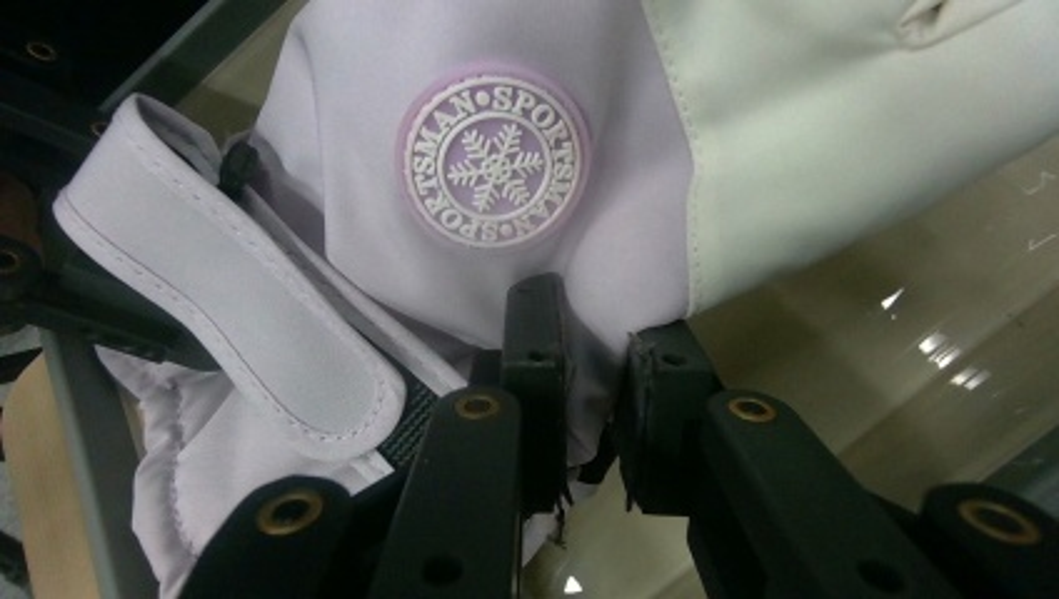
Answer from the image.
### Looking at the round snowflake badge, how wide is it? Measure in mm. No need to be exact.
26mm

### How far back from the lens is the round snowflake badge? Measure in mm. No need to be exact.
79mm

